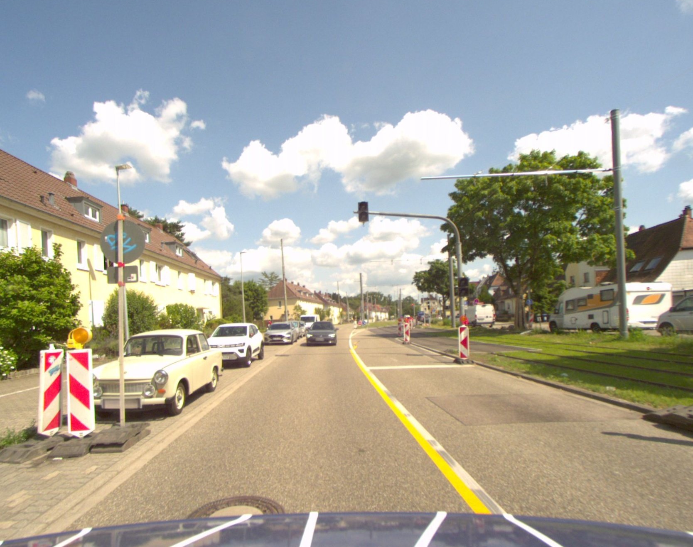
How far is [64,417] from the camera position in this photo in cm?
421

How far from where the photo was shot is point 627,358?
1338 centimetres

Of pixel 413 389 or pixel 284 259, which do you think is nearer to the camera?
pixel 413 389

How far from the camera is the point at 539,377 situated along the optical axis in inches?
389

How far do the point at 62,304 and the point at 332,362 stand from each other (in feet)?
31.5

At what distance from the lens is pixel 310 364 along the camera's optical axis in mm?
13715

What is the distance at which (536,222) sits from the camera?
87.8 ft

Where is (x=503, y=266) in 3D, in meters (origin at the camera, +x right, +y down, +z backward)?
(12.42, -0.34, -32.13)

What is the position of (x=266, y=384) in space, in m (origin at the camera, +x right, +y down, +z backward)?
(-2.16, 2.93, -9.50)

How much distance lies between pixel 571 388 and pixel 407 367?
17.2ft

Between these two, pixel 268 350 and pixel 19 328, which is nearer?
pixel 19 328

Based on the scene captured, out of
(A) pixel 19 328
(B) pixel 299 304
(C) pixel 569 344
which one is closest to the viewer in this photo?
(A) pixel 19 328

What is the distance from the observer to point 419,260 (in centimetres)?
4062

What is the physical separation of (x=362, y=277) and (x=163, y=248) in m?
46.7

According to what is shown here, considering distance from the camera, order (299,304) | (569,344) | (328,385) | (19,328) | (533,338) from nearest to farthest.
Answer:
(328,385)
(19,328)
(569,344)
(533,338)
(299,304)

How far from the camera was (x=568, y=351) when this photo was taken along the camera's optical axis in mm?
16673

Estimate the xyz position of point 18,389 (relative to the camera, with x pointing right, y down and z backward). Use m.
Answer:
(-8.53, 2.96, -8.77)

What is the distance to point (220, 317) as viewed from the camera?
3704 cm

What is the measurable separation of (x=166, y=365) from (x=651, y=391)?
960 centimetres

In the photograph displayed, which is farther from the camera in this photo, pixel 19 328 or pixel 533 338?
pixel 533 338

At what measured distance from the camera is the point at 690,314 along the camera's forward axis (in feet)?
55.7

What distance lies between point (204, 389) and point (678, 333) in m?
16.8

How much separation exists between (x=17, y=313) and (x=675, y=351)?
71.4ft
